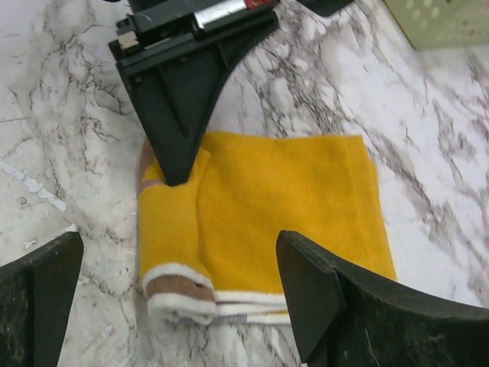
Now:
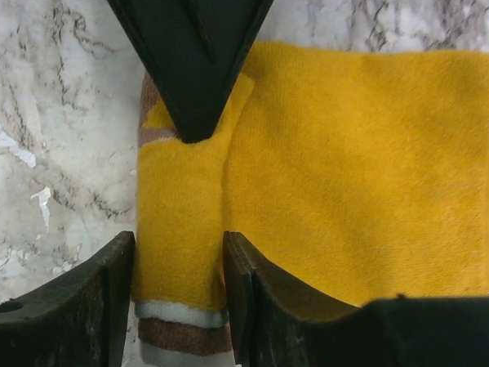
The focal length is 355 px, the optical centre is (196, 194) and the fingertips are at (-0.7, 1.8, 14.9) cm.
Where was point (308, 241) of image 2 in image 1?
[255, 250]
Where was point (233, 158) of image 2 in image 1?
[201, 199]
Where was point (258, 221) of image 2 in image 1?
[221, 238]
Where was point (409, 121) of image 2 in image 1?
[306, 175]
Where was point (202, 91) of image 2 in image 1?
[180, 152]
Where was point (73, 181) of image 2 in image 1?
[92, 220]
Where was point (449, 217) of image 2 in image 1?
[342, 230]
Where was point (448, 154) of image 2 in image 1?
[333, 192]
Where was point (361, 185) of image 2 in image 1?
[283, 212]
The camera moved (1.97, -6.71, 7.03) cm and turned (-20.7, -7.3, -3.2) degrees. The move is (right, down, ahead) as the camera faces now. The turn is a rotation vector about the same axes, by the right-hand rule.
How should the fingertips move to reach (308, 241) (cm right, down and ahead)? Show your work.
Match in image 1: (255, 250)
Lens distortion: small
With the camera's turn undone = (255, 250) rotated by (20.7, 7.3, 3.2) degrees = (304, 125)
Parallax in y = 125 - 241 = -116 px
Pixels from centre = 125 - 194 = -69 px
Depth = (focal length * move down - pixels from centre * move ahead) / parallax = (355 * (-6.71) - (-69) * 7.03) / (-116) = (-2382.05 - (-485.07)) / (-116) = -1896.98 / (-116) = 16.4 cm
Right of the camera = (x - centre x) * depth / focal length = (308 - 196) * 16.4 / 355 = 5.2 cm
Down from the camera = (y - centre y) * depth / focal length = (241 - 194) * 16.4 / 355 = 2.2 cm
Offset = (right, down, depth) - fingertips = (5.2, 2.2, 16.4) - (-0.7, 1.8, 14.9) = (5.9, 0.4, 1.5) cm
Between the fingers? no
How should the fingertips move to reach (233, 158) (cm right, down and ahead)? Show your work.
Match in image 1: (201, 199)
Lens distortion: small
With the camera's turn undone = (201, 199) rotated by (20.7, 7.3, 3.2) degrees = (252, 66)
Parallax in y = 66 - 158 = -92 px
Pixels from centre = 66 - 194 = -128 px
Depth = (focal length * move down - pixels from centre * move ahead) / parallax = (355 * (-6.71) - (-128) * 7.03) / (-92) = (-2382.05 - (-899.84)) / (-92) = -1482.21 / (-92) = 16.1 cm
Right of the camera = (x - centre x) * depth / focal length = (233 - 196) * 16.1 / 355 = 1.7 cm
Down from the camera = (y - centre y) * depth / focal length = (158 - 194) * 16.1 / 355 = -1.6 cm
Offset = (right, down, depth) - fingertips = (1.7, -1.6, 16.1) - (-0.7, 1.8, 14.9) = (2.4, -3.4, 1.2) cm
Between the fingers? no
